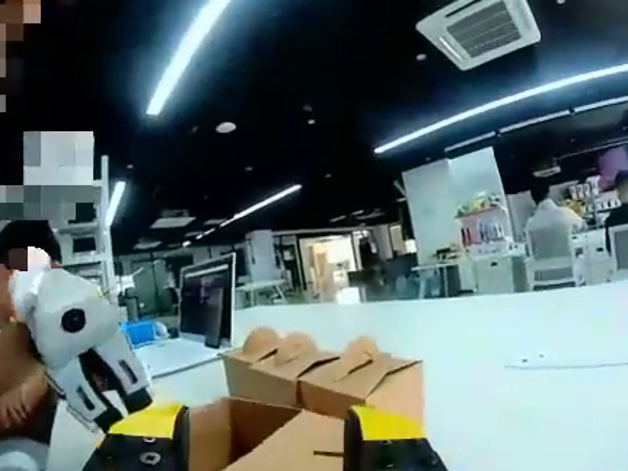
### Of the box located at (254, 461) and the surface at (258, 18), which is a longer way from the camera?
the surface at (258, 18)

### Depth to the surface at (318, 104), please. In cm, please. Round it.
311 cm

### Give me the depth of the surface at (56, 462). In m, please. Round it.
0.19 m

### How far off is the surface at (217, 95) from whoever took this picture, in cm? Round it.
265 cm

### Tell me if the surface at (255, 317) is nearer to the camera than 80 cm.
no

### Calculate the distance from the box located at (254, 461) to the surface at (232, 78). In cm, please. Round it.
286 cm

